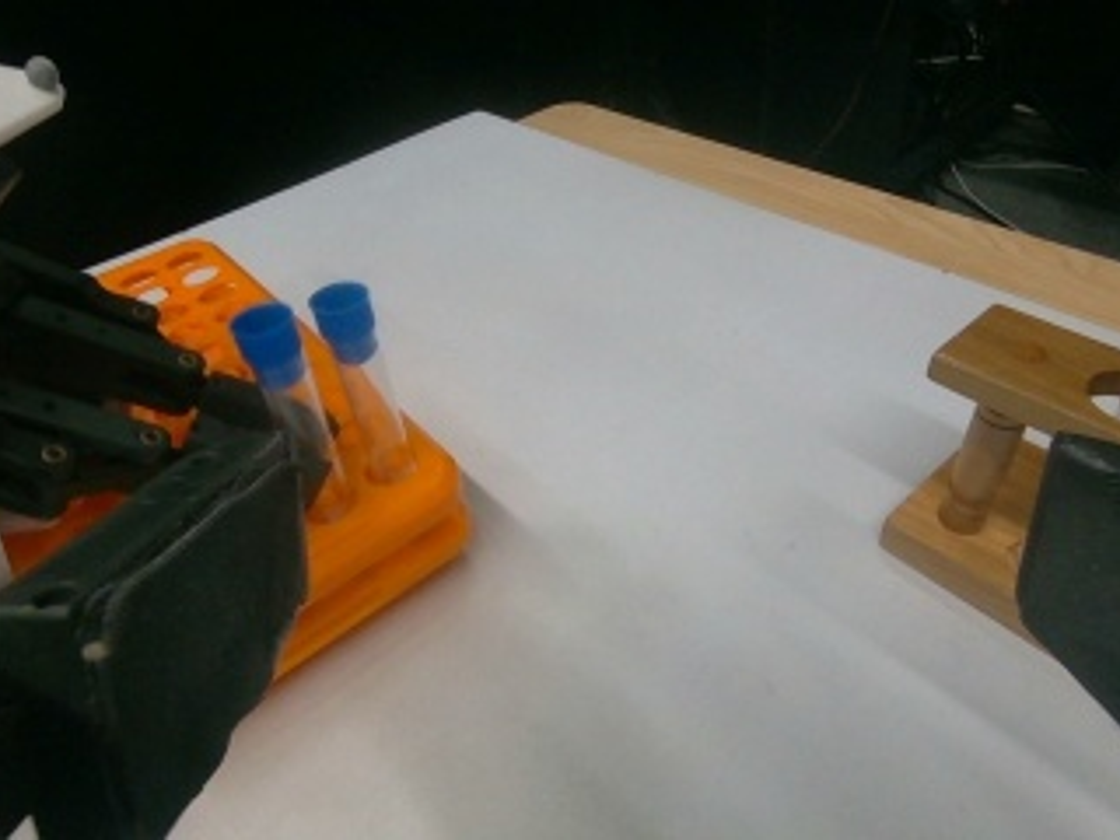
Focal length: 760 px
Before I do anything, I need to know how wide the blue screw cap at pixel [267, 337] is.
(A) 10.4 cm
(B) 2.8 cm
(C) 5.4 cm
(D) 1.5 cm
(D)
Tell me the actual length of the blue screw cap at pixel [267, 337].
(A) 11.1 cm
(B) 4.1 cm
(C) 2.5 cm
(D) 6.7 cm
(C)
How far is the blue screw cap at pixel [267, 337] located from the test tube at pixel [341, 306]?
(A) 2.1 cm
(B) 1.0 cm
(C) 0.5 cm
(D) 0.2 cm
(A)
